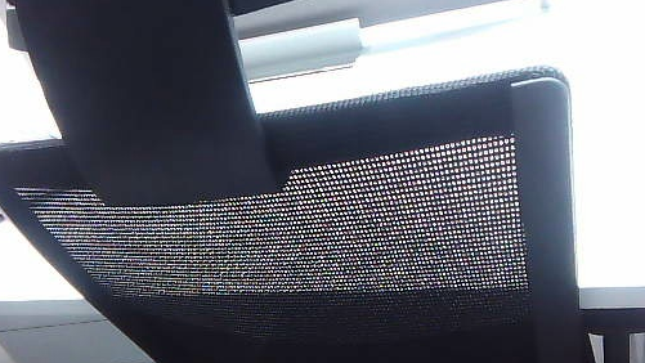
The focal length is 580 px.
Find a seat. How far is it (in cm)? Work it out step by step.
Location: (358, 281)
Edges: (14, 222), (572, 222)
Apparent span = 572 − 14 = 558 px
Actual span ≈ 44.7 cm
Distance = focal length × actual span / apparent span = 580 × 44.7 / 558 = 46.5 cm
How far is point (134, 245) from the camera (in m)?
0.50
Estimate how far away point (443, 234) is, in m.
0.41
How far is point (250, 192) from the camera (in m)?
0.36
